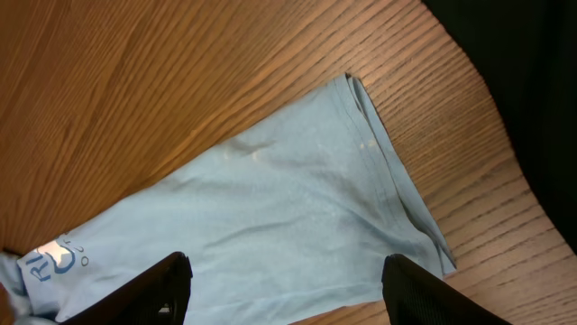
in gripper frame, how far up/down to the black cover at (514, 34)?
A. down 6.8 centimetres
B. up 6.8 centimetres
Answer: B
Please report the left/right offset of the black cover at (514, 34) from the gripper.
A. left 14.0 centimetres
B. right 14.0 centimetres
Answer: B
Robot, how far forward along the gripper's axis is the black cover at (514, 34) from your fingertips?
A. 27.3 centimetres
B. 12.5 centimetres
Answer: B
